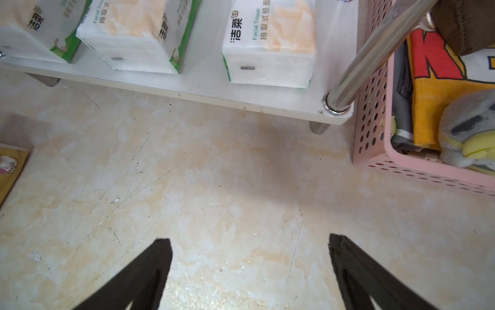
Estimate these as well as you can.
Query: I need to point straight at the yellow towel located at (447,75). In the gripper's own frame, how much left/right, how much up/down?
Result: In the gripper's frame, pointing the fingers straight at the yellow towel located at (447,75) calls for a shift of 0.216 m to the right and 0.073 m up.
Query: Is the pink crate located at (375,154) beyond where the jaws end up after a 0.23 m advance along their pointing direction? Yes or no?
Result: no
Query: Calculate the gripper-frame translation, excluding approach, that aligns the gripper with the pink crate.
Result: It needs 0.136 m to the right and 0.002 m up.
